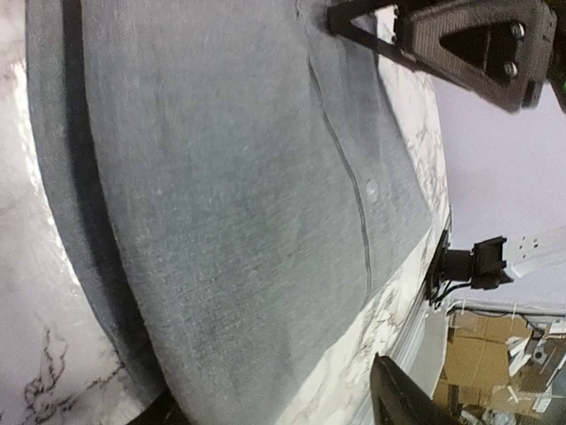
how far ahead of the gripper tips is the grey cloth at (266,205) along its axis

2.1 in

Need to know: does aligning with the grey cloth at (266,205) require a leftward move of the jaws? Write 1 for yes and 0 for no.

1

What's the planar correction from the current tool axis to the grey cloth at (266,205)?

0.4 in left, then 1.6 in up

